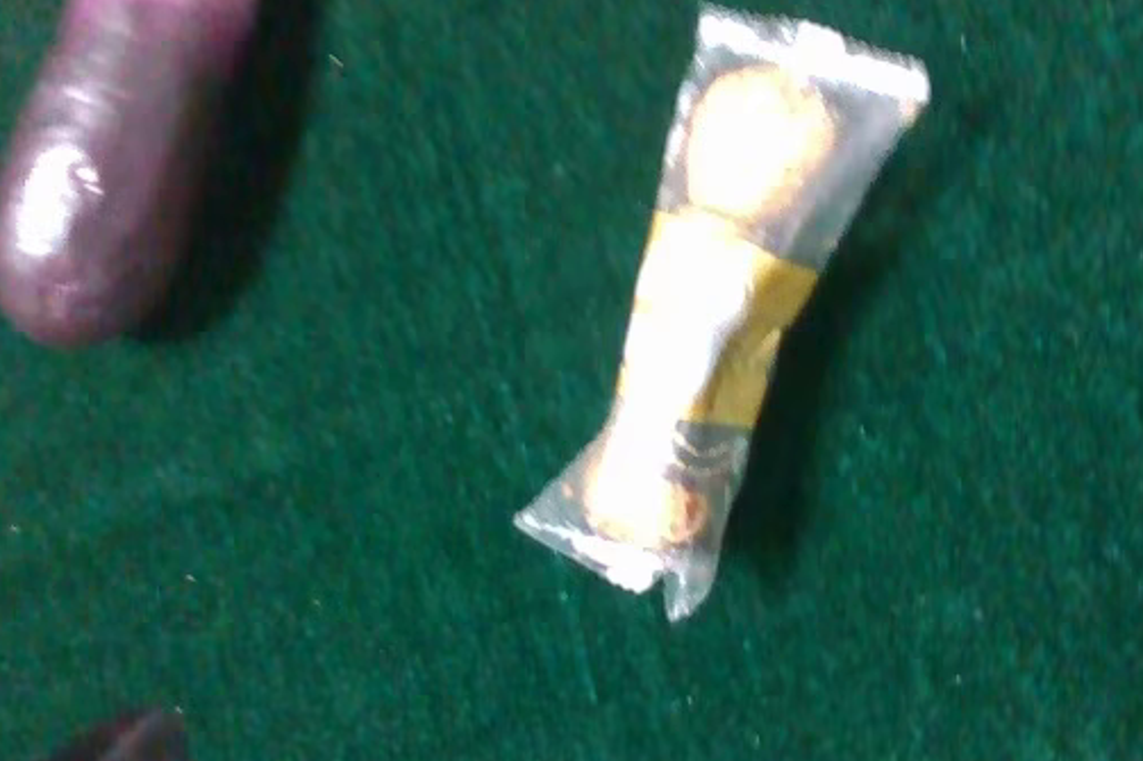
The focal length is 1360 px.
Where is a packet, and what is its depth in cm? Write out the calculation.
Location: (794, 112)
Edge pixels: (620, 584), (824, 28)
Size in pixels = sqrt((824 - 620)^2 + (584 - 28)^2) = 592 px
Real size ≈ 13.9 cm
Distance = focal length * real size / size in pixels = 1360 * 13.9 / 592 = 31.9 cm
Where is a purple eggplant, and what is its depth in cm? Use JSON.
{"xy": [103, 162], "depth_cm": 34.0}
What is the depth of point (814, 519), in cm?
34.4
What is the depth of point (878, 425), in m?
0.338
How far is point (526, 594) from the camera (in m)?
0.362
